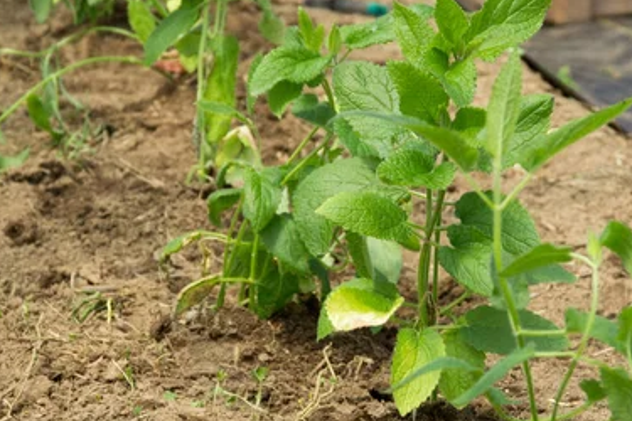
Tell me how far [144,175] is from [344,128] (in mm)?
983

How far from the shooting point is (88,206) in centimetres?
252

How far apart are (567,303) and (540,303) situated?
5 centimetres

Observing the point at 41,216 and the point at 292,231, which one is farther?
the point at 41,216

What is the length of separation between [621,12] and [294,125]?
5.29 feet

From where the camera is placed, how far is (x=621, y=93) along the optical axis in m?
3.43

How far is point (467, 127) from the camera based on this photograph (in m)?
1.58

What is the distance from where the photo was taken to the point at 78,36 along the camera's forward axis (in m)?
3.07

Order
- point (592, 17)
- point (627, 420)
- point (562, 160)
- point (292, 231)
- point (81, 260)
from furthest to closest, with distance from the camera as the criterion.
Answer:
point (592, 17)
point (562, 160)
point (81, 260)
point (292, 231)
point (627, 420)

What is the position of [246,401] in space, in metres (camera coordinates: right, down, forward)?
(-0.09, 0.26, 1.85)

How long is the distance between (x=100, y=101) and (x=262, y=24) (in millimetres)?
732

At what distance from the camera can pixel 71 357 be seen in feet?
6.45

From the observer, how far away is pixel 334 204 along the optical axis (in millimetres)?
1583

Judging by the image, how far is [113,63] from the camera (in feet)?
10.8

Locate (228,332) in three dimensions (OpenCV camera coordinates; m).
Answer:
(-0.13, 0.18, 2.00)

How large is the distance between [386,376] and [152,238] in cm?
63

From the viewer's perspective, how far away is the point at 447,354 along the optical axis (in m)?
1.63

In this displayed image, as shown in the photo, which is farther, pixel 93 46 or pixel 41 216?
pixel 93 46

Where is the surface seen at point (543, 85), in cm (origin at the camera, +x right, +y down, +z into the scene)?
(59, -33, 347)

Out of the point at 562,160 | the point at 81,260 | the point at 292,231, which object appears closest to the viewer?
the point at 292,231

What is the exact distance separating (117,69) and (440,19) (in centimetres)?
184

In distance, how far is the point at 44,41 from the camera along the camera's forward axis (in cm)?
346

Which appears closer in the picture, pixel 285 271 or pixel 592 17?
pixel 285 271
